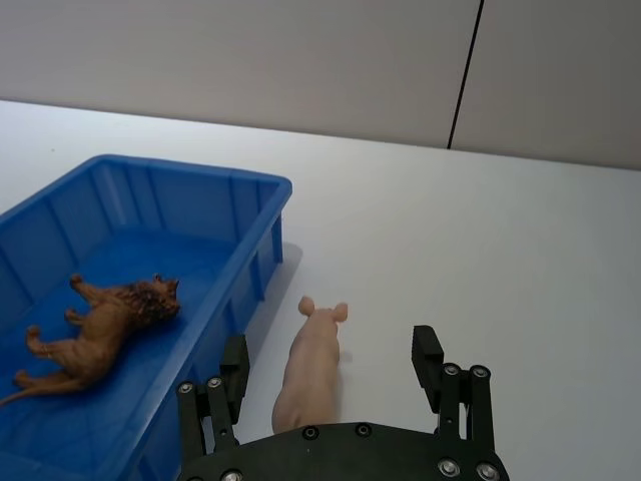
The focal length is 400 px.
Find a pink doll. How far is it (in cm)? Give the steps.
Position in the image: (312, 366)
Endpoints: (287, 364), (339, 369)
Size in the image = sqrt((339 - 287)^2 + (369 - 364)^2) = 52 px
Real size ≈ 2.8 cm
Depth = focal length * real size / size in the image = 400 * 2.8 / 52 = 21.5 cm
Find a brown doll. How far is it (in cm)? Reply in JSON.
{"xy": [100, 331], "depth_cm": 24.1}
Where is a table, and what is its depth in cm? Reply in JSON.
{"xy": [481, 251], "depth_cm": 36.3}
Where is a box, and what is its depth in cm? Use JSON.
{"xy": [255, 251], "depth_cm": 25.5}
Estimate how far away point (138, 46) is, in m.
0.546
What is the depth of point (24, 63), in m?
0.597
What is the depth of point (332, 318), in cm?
23.9
